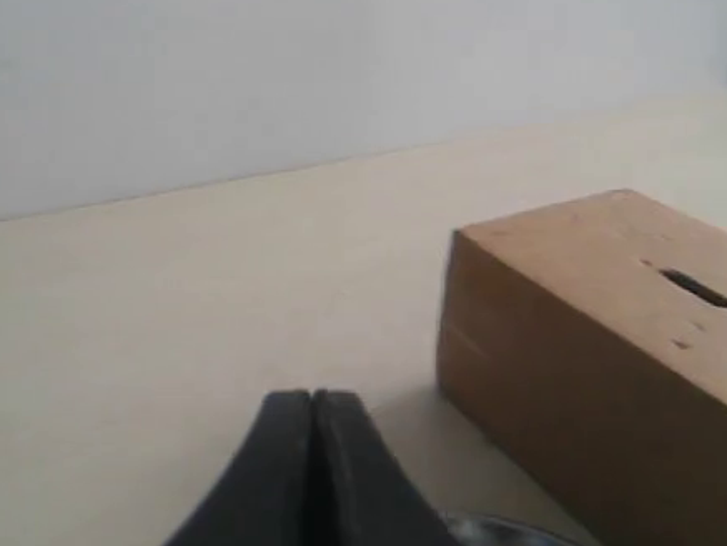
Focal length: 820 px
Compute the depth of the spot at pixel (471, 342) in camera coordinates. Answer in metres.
0.439 metres
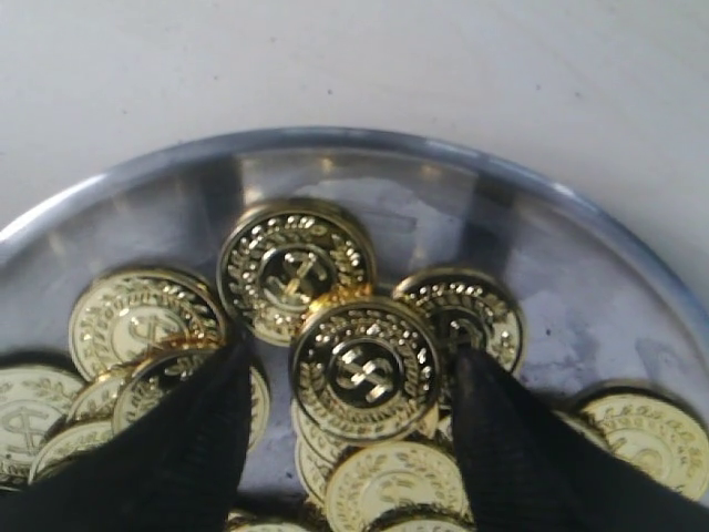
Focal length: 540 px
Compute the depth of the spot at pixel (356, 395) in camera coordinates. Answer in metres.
0.125 metres
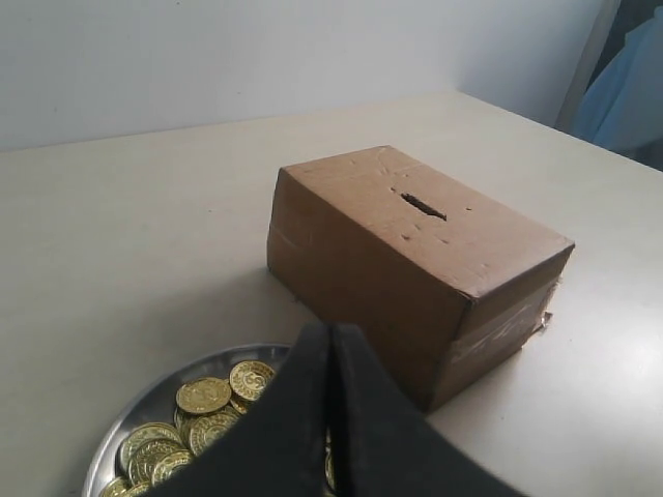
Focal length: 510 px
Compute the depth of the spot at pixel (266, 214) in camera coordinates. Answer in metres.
0.549 metres
